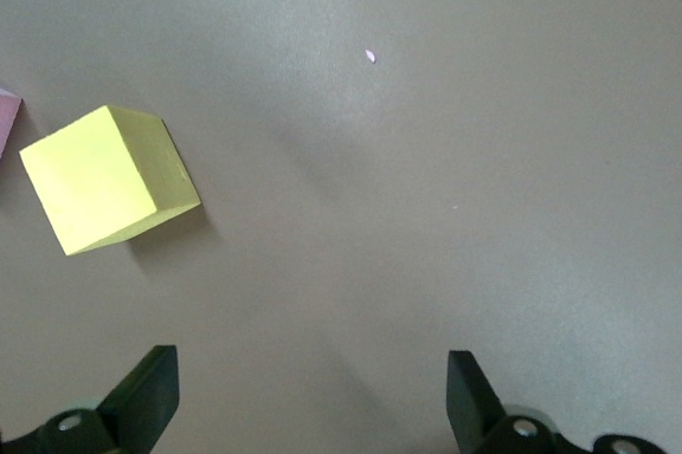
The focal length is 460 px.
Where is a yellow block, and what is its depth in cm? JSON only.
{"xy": [108, 176], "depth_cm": 24.4}
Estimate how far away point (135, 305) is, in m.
0.311
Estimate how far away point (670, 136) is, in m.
0.269
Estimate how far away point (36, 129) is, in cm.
30.8
